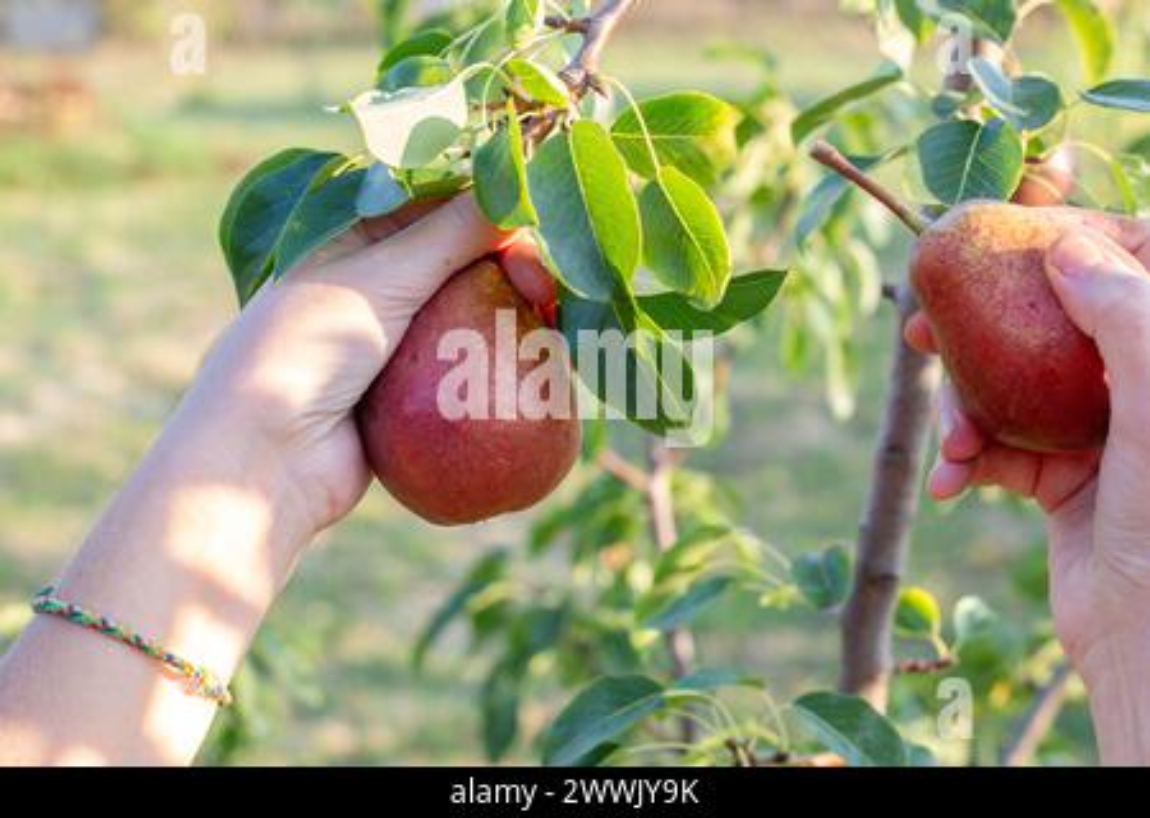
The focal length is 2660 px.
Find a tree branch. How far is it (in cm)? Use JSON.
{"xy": [888, 520], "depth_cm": 97.5}
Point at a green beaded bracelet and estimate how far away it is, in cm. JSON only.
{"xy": [136, 642], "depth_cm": 78.1}
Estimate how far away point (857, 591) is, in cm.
98.2
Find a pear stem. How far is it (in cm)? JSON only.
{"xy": [867, 185], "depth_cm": 83.3}
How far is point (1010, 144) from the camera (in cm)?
84.8
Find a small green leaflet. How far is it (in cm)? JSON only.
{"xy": [586, 210], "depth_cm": 76.5}
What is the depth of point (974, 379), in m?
0.824
